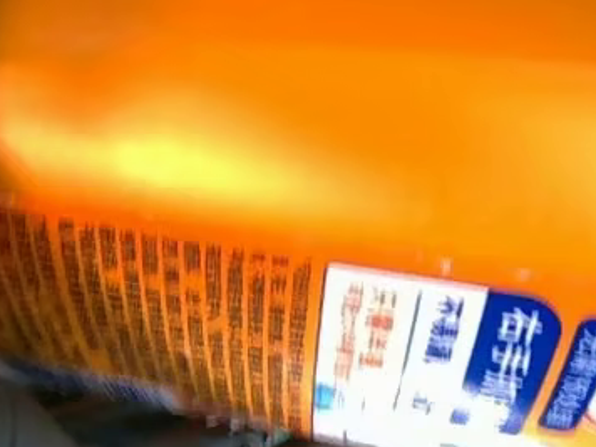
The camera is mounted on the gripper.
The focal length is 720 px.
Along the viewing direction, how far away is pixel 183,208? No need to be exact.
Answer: About 81 mm.
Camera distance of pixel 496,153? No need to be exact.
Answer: It's about 76 mm away.
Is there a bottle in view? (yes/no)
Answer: Yes.
